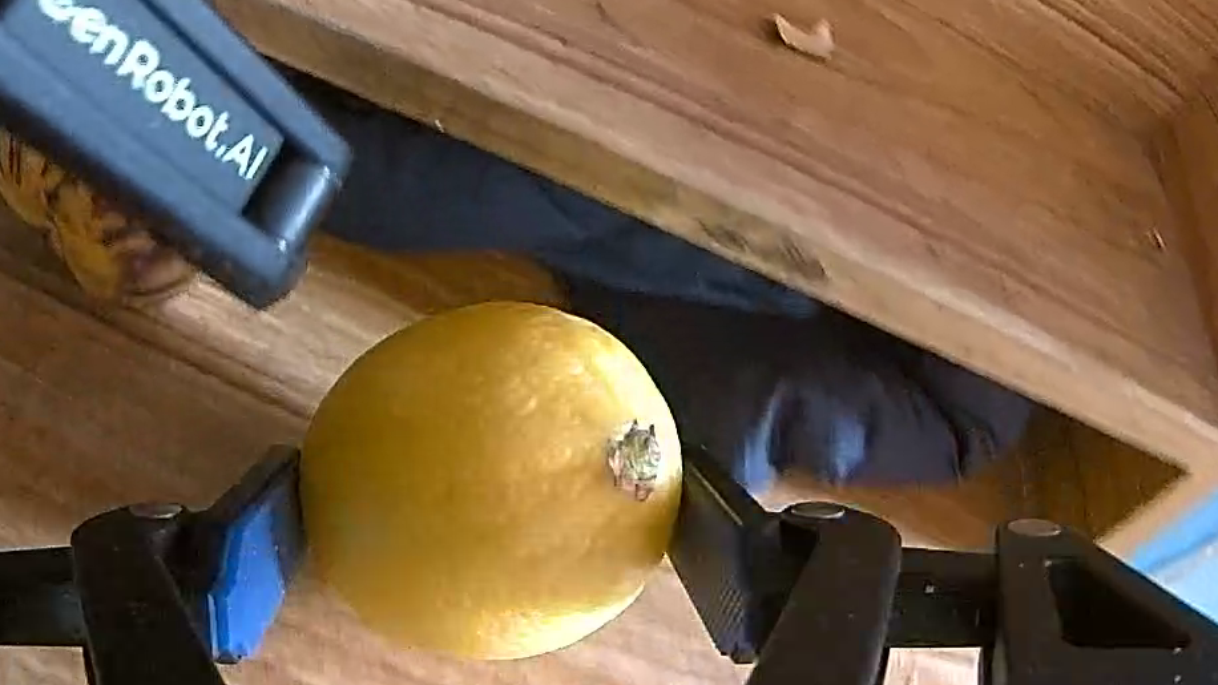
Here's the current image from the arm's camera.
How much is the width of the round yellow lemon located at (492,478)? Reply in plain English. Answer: For the round yellow lemon located at (492,478), the width is 0.048 meters.
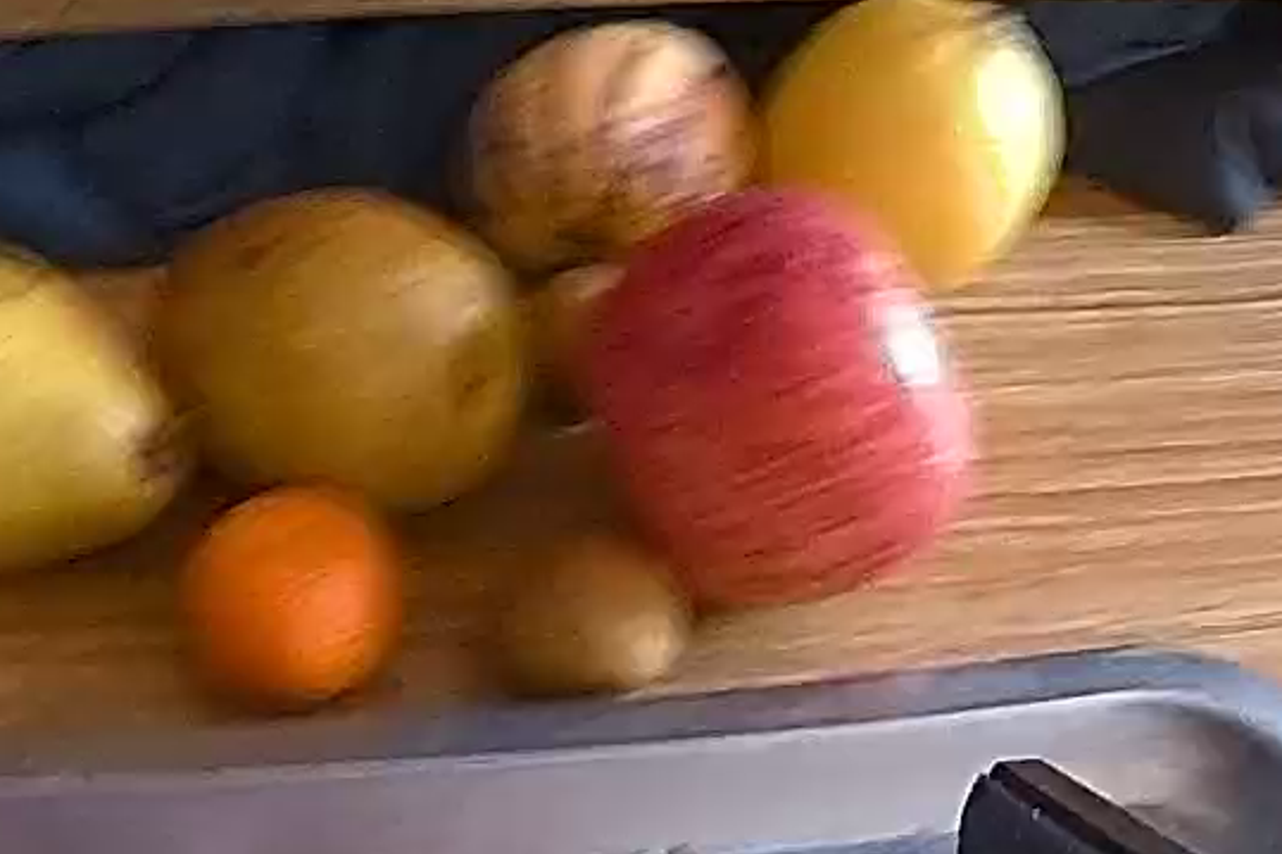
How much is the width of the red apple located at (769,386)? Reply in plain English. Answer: For the red apple located at (769,386), the width is 0.052 meters.
